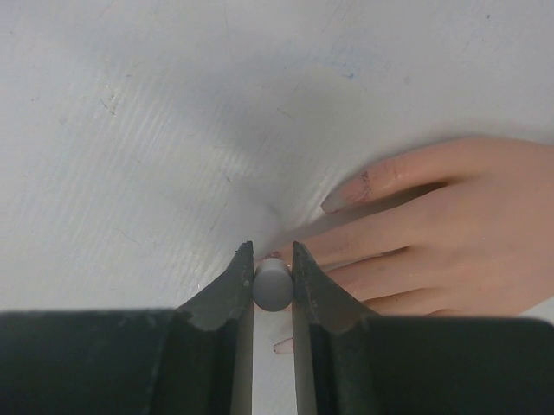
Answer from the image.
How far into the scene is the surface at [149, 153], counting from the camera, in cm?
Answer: 16.7
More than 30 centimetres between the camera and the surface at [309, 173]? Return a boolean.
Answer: False
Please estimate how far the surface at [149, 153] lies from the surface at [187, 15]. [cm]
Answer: 6.8
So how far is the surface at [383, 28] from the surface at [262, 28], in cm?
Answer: 5.8
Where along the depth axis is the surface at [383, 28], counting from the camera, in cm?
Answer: 16.1
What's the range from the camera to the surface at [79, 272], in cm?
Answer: 17.6
